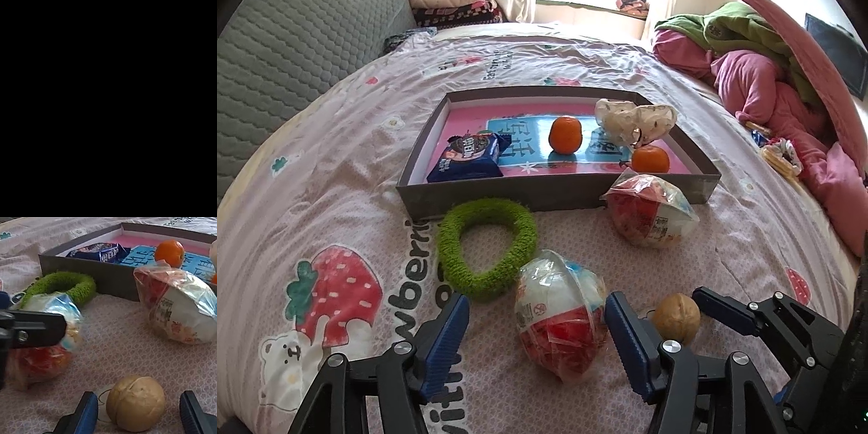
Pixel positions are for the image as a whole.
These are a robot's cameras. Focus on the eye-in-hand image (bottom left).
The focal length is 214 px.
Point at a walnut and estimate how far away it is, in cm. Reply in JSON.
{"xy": [136, 403], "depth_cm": 10.7}
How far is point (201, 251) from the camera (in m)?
0.34
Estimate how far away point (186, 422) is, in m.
0.10
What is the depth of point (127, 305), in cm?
20.0
